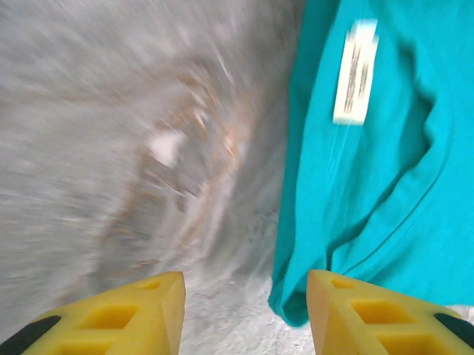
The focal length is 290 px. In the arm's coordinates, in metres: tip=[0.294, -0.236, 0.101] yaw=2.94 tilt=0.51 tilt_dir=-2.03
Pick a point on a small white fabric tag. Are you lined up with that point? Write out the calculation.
Small white fabric tag: at (356, 72)
Going straight down, the gripper lands at: (225, 243)
Gap right in the picture ≈ 0.060 m
Gap up in the picture ≈ 0.088 m
Picture right, in the arm's axes = (cos(yaw), sin(yaw)) = (cos(2.94), sin(2.94)) = (-0.980, 0.200)
Picture up, in the arm's axes = (-sin(yaw), cos(yaw)) = (-0.200, -0.980)
Move = gap right × picture right + gap up × picture up = 0.060 × (-0.980, 0.200) + 0.088 × (-0.200, -0.980) = (-0.076, -0.074) m
Goal = tip + move = (0.294, -0.236) + (-0.076, -0.074) = (0.218, -0.310) m
Distance to move = √((-0.076)² + (-0.074)²) = 0.106 m
Lined up (within 0.02 m)? 0.106 ≥ 0.02, so no
